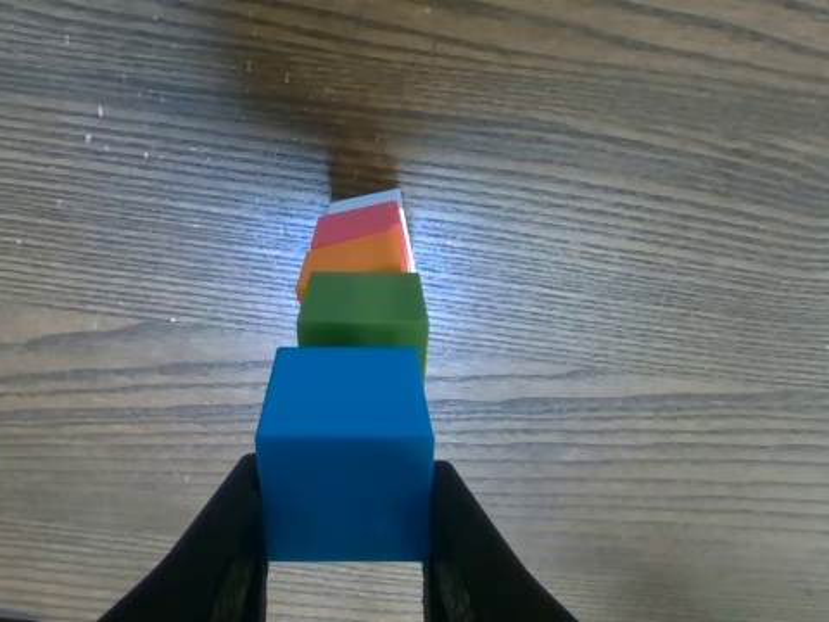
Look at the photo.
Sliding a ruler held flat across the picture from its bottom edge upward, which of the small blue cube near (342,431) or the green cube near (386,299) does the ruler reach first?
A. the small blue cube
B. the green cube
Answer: A
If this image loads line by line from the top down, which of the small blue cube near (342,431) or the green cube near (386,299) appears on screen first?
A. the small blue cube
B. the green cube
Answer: B
